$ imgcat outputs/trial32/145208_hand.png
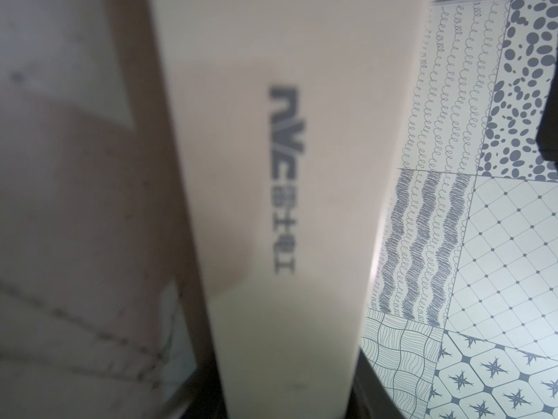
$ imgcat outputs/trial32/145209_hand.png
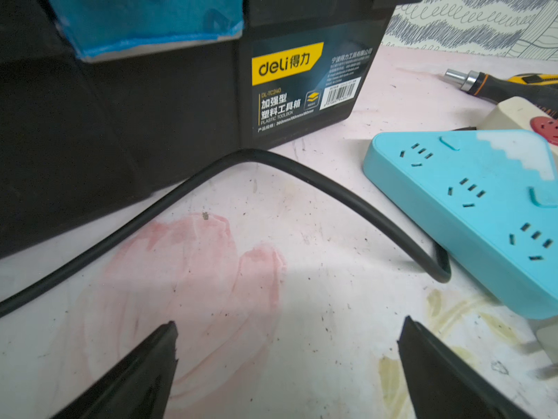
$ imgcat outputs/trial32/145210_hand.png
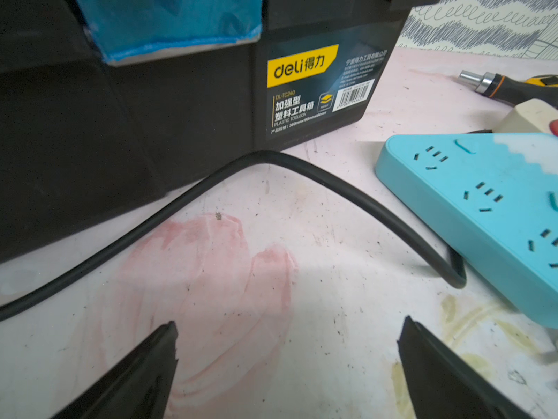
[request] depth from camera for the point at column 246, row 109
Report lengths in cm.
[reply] 15.2 cm, roughly.
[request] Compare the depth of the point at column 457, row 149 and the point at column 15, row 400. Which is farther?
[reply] Probably the point at column 457, row 149.
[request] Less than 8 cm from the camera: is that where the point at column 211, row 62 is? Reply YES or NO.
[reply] NO.
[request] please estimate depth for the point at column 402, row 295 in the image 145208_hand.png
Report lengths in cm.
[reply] About 59.8 cm.
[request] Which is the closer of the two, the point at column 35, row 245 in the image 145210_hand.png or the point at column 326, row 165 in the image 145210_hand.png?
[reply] The point at column 35, row 245 in the image 145210_hand.png is closer.
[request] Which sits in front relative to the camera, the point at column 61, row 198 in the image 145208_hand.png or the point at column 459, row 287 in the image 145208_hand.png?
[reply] The point at column 61, row 198 in the image 145208_hand.png sits closer.
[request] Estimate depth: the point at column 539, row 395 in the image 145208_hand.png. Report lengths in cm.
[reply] 51.7 cm, roughly.
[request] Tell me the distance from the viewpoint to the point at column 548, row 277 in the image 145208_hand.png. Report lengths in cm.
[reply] Approximately 47.3 cm.
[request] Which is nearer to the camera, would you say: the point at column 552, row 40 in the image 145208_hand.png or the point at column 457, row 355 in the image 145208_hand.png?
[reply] Pretty sure it's the point at column 552, row 40 in the image 145208_hand.png.
